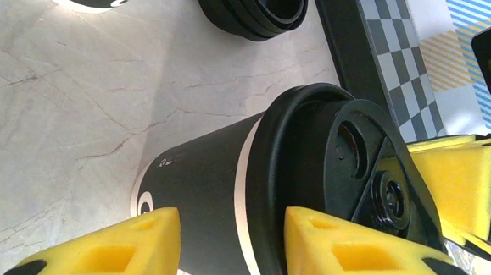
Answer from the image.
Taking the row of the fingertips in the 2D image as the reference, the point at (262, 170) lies above it.
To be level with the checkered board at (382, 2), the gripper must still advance 34.2 cm.
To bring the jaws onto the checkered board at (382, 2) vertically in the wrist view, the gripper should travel 0.4 cm up.
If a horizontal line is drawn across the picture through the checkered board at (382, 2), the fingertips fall below it.
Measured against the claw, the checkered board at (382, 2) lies right.
